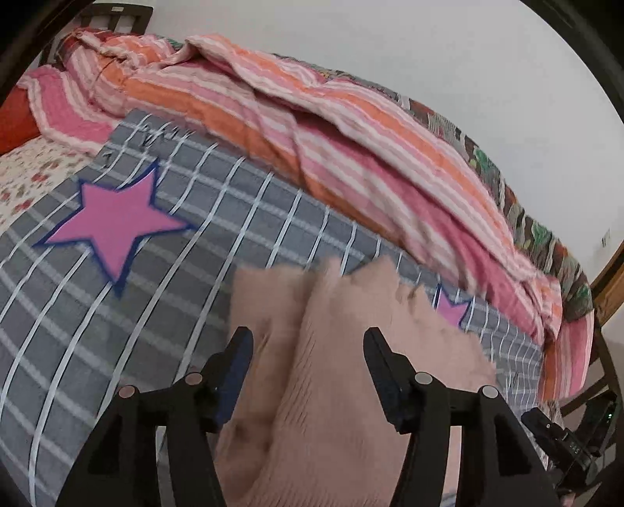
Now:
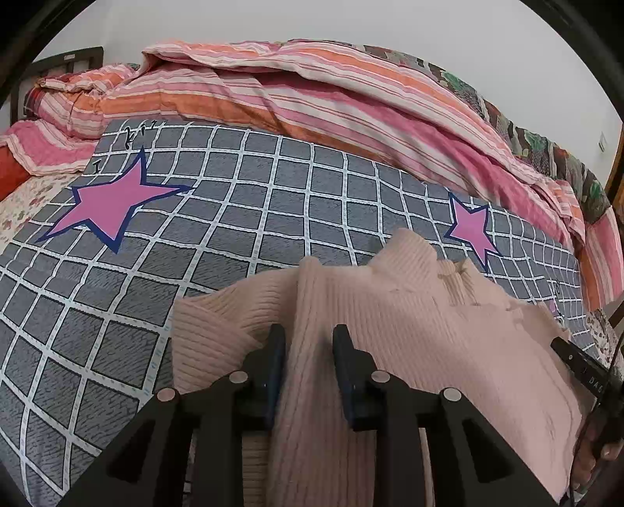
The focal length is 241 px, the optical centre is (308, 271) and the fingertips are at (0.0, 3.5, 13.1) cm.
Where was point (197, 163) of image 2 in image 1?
[210, 199]
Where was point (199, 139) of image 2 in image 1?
[218, 171]
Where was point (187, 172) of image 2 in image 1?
[197, 206]
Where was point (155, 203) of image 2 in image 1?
[161, 240]
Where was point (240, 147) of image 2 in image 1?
[257, 196]
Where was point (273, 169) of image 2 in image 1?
[282, 231]
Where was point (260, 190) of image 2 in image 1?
[264, 253]
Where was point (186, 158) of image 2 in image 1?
[199, 190]
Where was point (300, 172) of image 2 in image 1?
[306, 241]
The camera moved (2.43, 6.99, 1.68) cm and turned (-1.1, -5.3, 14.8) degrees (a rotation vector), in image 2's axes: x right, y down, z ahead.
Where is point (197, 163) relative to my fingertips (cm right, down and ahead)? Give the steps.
In image 1: (210, 199)
Lens distortion: too large to triangulate
Estimated depth ≈ 24.4 cm
Right of the camera ≈ -13.2 cm
Down from the camera ≈ -12.9 cm
From the fingertips = (right, down, depth) − fingertips = (-13.2, -12.9, 24.4) − (0.0, 3.5, 13.1) = (-13.2, -16.4, 11.3) cm
Would the fingertips close on that exact spot? no
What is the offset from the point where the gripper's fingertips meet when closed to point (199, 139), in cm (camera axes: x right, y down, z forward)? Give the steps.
In image 1: (218, 171)
Lens distortion: too large to triangulate
Estimated depth ≈ 24.3 cm
Right of the camera ≈ -13.5 cm
Down from the camera ≈ -16.4 cm
From the fingertips = (right, down, depth) − fingertips = (-13.5, -16.4, 24.3) − (0.0, 3.5, 13.1) = (-13.5, -19.9, 11.2) cm
Would the fingertips close on that exact spot? no
